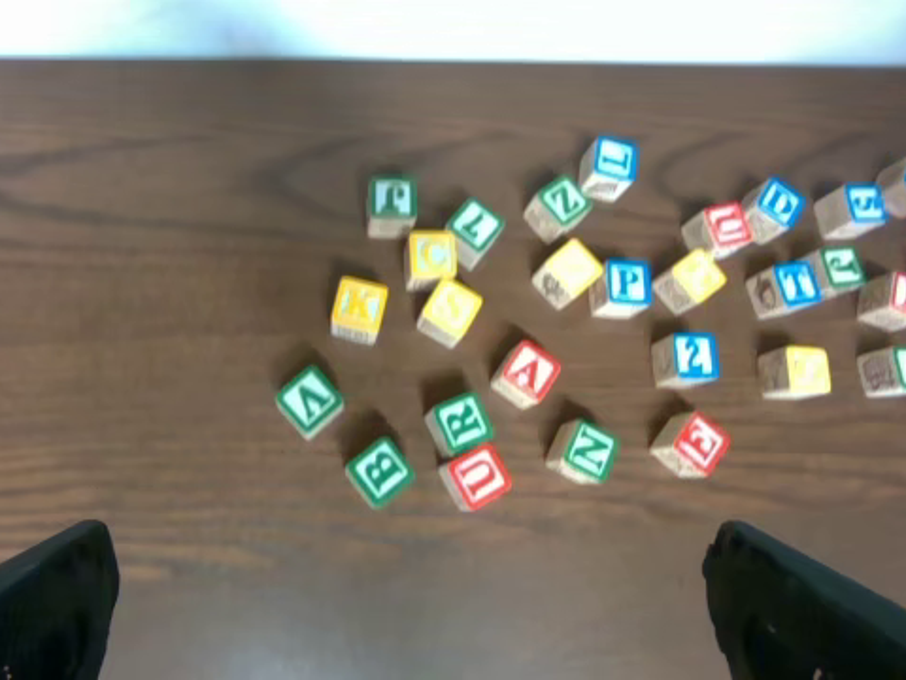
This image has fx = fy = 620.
Right now, the block at pixel x=308, y=397 is 27.2 cm from the gripper tips.
